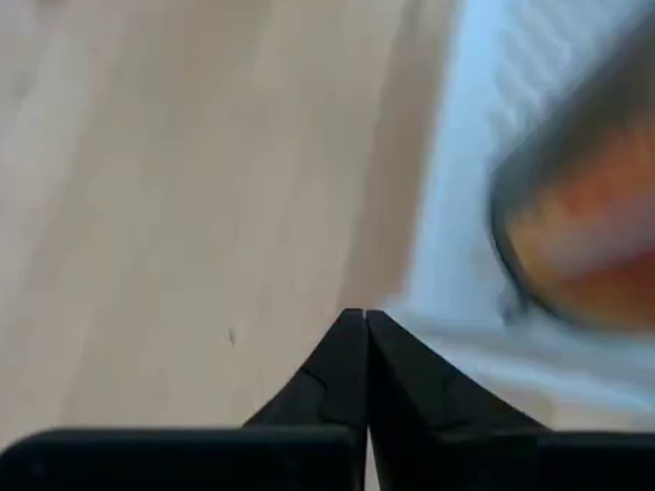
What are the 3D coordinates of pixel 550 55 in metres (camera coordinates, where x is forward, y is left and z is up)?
(0.358, -0.167, 0.142)

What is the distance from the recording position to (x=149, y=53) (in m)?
0.33

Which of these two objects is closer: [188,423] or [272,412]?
[272,412]

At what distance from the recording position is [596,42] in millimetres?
365

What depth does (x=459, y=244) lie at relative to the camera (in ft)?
1.02

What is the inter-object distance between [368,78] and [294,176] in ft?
0.30

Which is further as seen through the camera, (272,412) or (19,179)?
(19,179)

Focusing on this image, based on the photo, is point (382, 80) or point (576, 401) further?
point (382, 80)

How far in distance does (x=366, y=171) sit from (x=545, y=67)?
0.532ft

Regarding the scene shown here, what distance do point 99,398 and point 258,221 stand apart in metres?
0.14

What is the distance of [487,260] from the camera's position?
0.31 metres

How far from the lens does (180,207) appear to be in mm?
302

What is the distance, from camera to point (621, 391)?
11.48 inches

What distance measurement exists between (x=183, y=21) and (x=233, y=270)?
0.614ft

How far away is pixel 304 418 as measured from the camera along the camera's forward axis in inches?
2.38

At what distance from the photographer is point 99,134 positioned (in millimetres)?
311

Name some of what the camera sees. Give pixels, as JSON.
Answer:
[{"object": "copper-tinted tin", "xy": [651, 239]}]

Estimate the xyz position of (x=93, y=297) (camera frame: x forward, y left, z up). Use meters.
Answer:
(0.282, 0.139, -0.031)
